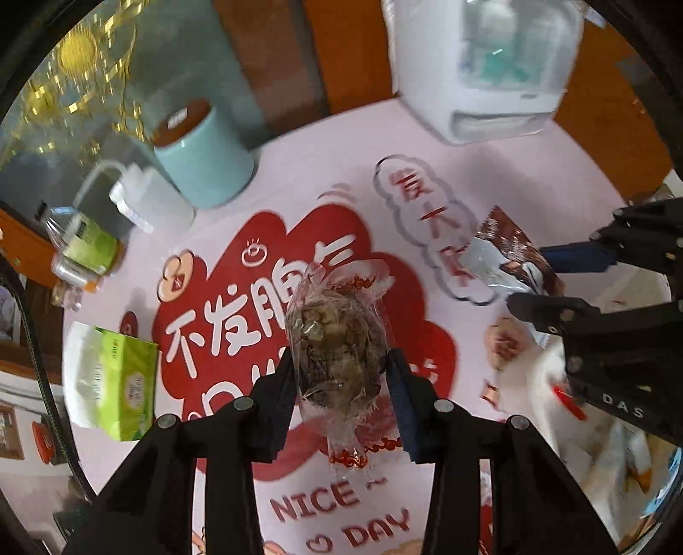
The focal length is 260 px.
depth check: the brown lid at (186, 127) beyond the counter at (534, 171)? no
What distance is the white squeeze bottle at (145, 201) from the camera at? As far as I can tell, the white squeeze bottle at (145, 201) is 10.1 inches from the camera.
Which one's further back, the spot at pixel (397, 219) or the spot at pixel (550, 320)? Out of the spot at pixel (397, 219) and the spot at pixel (550, 320), the one further from the camera is the spot at pixel (397, 219).
Where along the depth axis is the spot at pixel (257, 266), counting from the camera? The distance between the lens and the spot at pixel (257, 266) is 11.5 inches.
farther from camera: the spot at pixel (328, 323) or the spot at pixel (413, 336)? Comparing the spot at pixel (413, 336) and the spot at pixel (328, 323), the more distant object is the spot at pixel (413, 336).
Looking at this photo, is the spot at pixel (120, 224) or the spot at pixel (389, 252) farther from where the picture was taken? Between the spot at pixel (389, 252) and the spot at pixel (120, 224), the one that lies farther from the camera is the spot at pixel (120, 224).
Estimate the real-world distance between the brown lid at (186, 127) and the counter at (534, 171). The distance from the brown lid at (186, 127) to the counter at (534, 171) is 18.6 inches.
